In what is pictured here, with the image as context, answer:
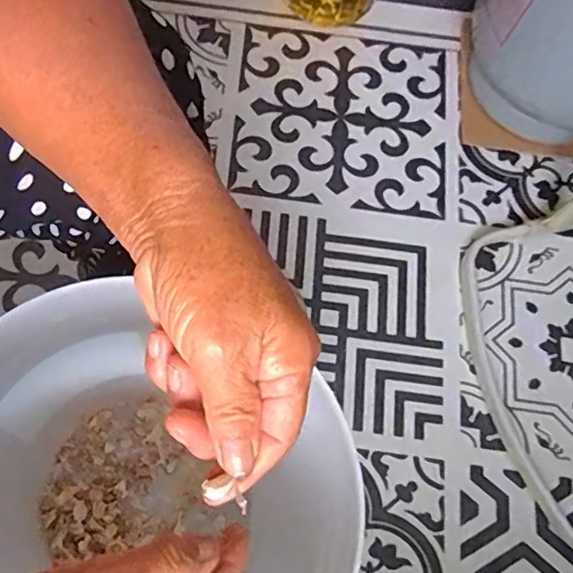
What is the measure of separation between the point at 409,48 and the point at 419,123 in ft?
0.45

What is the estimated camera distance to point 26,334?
38.3 cm

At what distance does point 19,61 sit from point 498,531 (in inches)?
29.47

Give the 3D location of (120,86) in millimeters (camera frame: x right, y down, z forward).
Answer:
(-76, -88, 255)

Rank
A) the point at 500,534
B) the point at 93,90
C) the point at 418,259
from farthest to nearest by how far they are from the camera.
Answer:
1. the point at 418,259
2. the point at 500,534
3. the point at 93,90

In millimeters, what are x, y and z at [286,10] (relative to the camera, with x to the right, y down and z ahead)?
(-13, -444, 1003)

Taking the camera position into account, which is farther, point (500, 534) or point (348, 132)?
point (348, 132)

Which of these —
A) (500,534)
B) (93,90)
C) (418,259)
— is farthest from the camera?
(418,259)

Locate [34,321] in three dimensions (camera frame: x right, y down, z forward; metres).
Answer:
(-0.179, 0.025, 0.379)

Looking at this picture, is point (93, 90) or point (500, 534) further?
point (500, 534)

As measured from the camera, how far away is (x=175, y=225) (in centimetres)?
23.4

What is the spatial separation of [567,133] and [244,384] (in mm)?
832

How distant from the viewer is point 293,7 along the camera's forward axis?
100.0 centimetres

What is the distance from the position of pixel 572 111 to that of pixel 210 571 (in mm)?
824

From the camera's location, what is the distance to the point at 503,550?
740 millimetres

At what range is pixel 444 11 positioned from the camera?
3.476ft

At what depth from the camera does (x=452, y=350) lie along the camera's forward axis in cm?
82.8

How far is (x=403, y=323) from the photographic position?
0.83m

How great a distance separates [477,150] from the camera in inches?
37.88

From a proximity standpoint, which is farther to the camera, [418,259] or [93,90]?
[418,259]

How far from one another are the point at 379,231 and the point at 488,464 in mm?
351

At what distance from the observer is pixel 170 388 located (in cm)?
25.2

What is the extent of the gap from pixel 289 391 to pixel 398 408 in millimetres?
581
